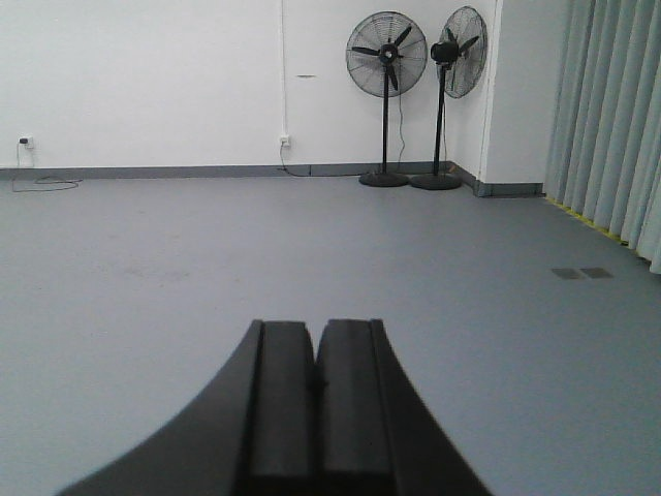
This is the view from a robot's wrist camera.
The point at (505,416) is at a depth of 144.0 cm.
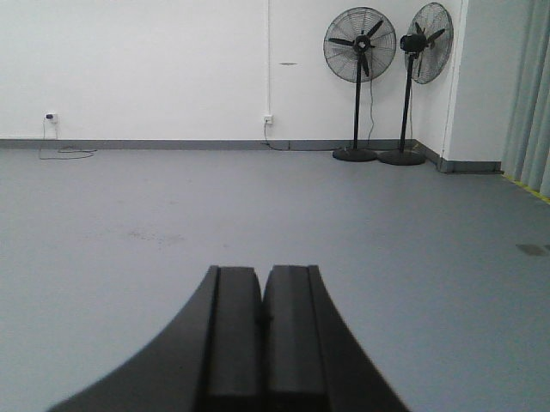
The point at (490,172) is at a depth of 326.4 cm.
